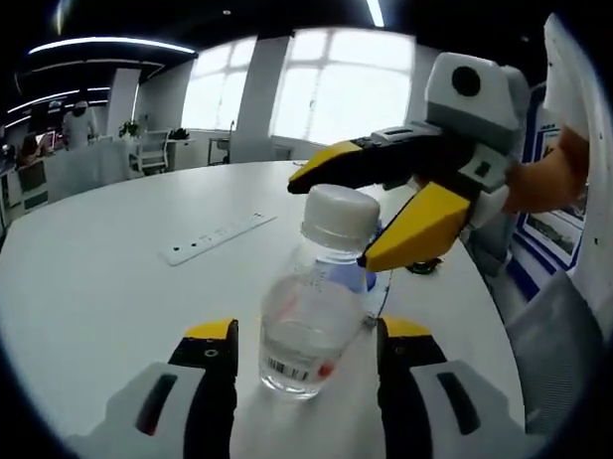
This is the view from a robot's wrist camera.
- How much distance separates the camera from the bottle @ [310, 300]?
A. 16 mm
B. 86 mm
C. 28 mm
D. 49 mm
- B. 86 mm
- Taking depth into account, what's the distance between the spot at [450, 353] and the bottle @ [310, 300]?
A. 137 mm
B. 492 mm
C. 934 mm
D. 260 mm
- D. 260 mm
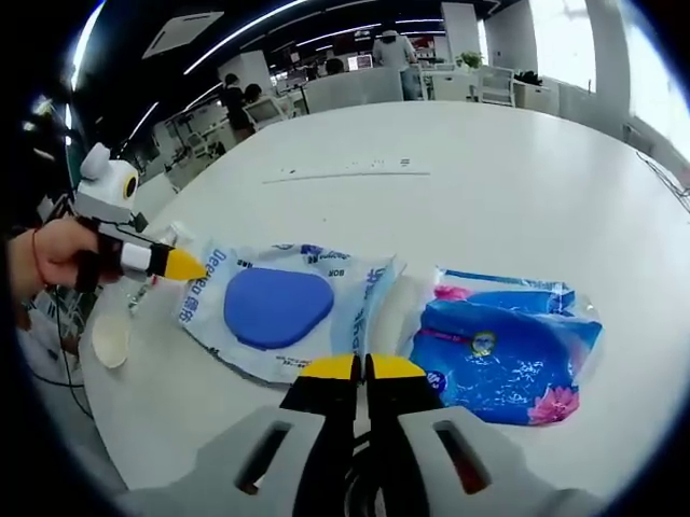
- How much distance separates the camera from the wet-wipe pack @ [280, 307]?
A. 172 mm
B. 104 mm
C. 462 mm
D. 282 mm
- A. 172 mm
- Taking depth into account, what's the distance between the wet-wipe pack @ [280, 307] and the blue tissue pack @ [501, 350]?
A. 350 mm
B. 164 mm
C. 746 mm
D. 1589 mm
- B. 164 mm
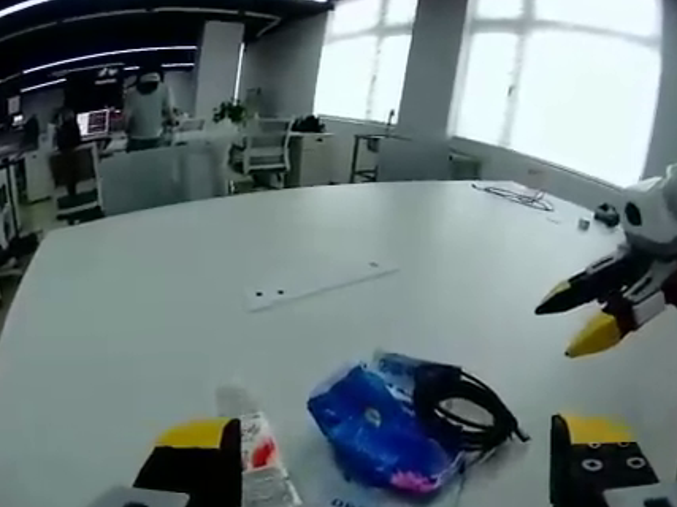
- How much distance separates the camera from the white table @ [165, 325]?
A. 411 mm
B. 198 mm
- A. 411 mm
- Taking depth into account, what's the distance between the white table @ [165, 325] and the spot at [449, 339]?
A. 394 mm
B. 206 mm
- A. 394 mm
